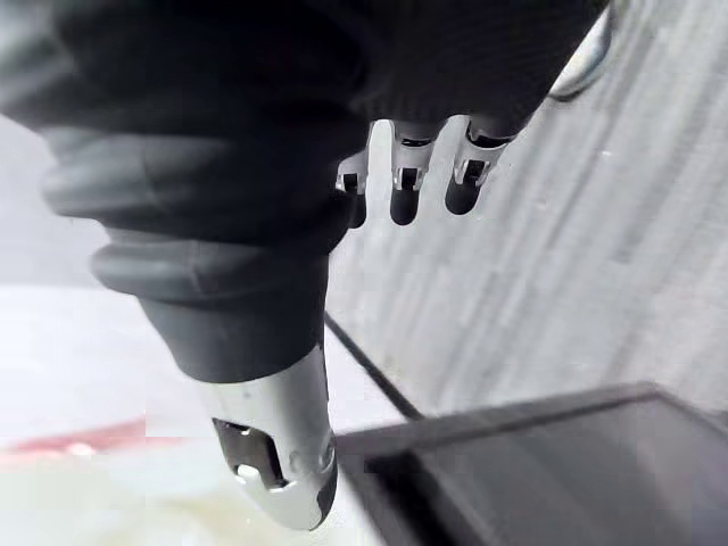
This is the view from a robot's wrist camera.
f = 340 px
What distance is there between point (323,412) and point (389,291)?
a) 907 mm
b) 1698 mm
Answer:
a
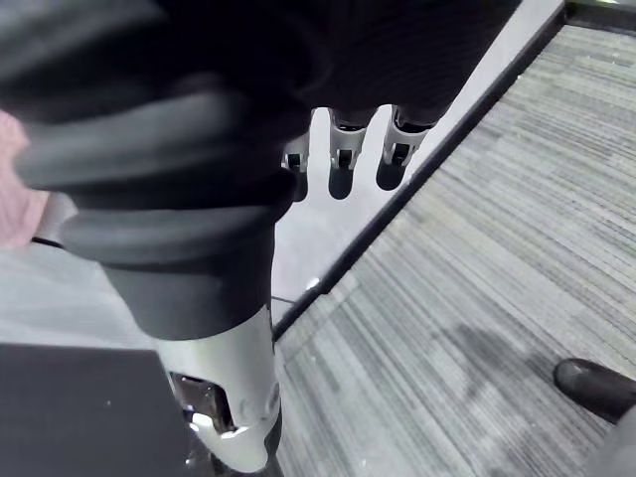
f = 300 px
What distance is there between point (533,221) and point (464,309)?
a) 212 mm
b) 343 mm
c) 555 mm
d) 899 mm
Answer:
a
